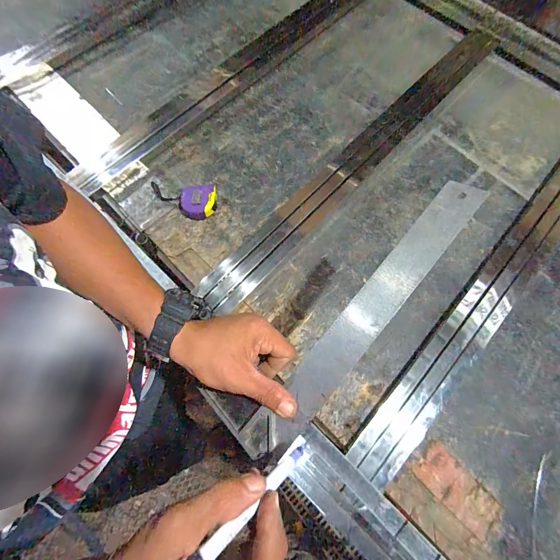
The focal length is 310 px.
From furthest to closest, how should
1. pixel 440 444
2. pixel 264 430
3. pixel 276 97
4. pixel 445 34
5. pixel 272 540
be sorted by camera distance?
pixel 445 34, pixel 276 97, pixel 440 444, pixel 264 430, pixel 272 540

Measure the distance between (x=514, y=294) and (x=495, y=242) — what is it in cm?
12.1

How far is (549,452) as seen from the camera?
54.0 cm

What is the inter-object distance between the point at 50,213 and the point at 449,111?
2.955ft

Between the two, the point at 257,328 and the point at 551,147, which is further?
the point at 551,147

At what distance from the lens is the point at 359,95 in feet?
2.739

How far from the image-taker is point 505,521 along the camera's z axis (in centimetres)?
50.4

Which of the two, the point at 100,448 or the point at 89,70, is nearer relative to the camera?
the point at 100,448

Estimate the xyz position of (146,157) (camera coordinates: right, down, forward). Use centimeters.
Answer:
(-31.0, -28.5, 72.7)

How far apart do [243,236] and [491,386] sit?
0.557 m

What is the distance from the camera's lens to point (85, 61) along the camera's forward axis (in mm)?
813

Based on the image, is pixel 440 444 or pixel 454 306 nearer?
pixel 440 444

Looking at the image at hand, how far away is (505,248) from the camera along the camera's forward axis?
2.179 feet

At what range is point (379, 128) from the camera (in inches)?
29.94

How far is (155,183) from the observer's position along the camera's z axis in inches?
27.23

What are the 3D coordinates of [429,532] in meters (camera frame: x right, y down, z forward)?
(0.242, 0.409, 0.497)

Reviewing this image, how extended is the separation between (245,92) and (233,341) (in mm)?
738

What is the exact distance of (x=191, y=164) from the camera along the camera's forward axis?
0.727 m

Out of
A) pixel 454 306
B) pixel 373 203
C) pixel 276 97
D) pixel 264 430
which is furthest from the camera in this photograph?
pixel 276 97

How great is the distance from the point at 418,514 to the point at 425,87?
2.949 feet

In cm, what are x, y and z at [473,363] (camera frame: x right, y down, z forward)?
(36.3, 15.6, 58.0)

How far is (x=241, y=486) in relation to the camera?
217 millimetres

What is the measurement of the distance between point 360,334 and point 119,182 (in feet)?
2.086
